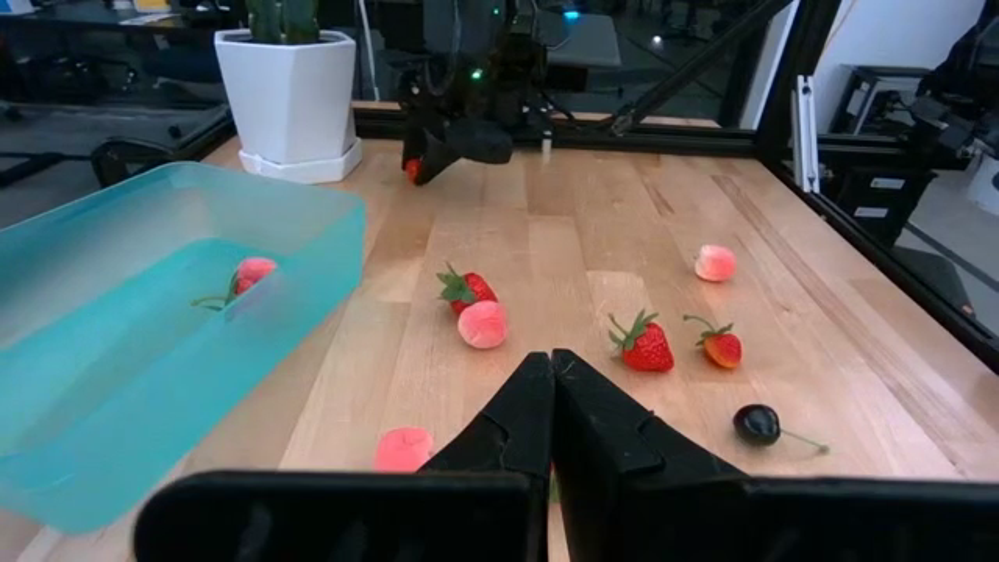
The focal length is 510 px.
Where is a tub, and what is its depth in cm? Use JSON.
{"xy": [94, 314], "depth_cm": 35.5}
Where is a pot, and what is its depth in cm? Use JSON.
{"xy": [289, 94], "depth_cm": 48.5}
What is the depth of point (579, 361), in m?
0.097
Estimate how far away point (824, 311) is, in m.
0.411
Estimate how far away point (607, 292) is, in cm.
41.6
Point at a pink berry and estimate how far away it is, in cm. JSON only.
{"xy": [403, 450], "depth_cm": 25.4}
